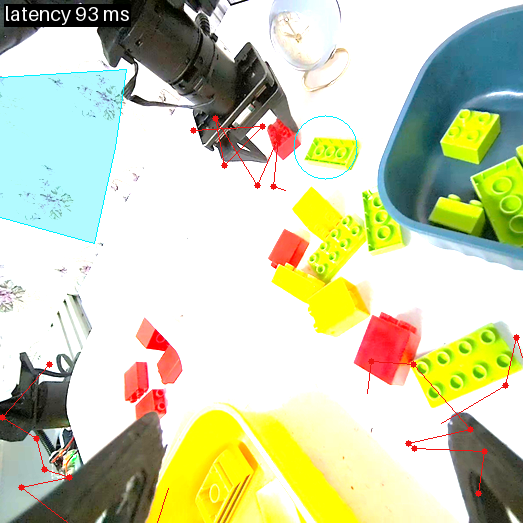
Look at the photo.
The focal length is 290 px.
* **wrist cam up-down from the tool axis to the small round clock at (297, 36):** 15 centimetres up
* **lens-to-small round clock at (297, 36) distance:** 36 centimetres
